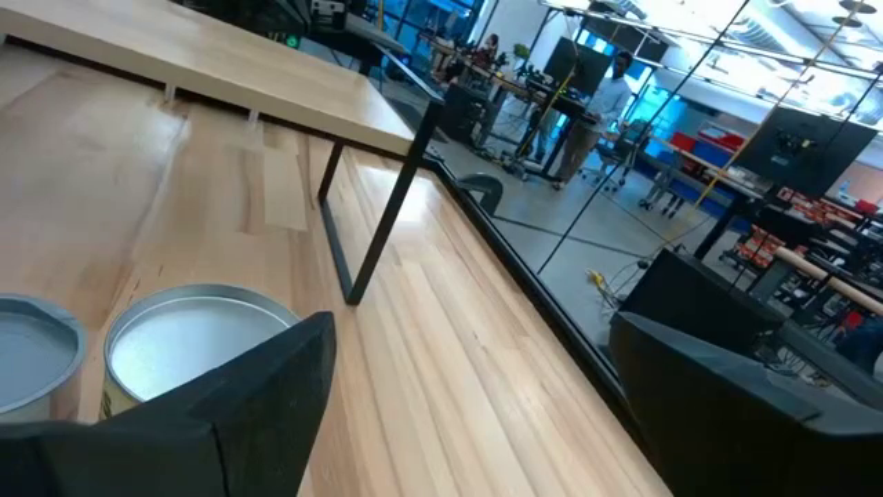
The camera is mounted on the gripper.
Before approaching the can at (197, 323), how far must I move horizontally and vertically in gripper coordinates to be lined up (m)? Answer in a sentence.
The in-plane displacement from the gripper axis to the can at (197, 323) amounts to 0.100 m left and 0.029 m down.
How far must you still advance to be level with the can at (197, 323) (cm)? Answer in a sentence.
In the pointing direction, the distance still to close between the jaws and the can at (197, 323) is 5.1 cm.
